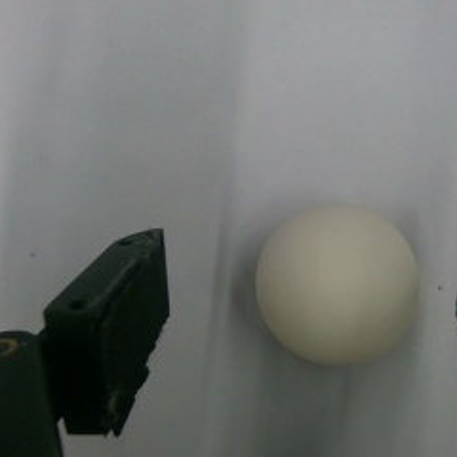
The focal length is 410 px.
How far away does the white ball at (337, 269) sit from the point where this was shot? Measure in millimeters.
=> around 97 mm
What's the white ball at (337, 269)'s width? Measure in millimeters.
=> around 40 mm
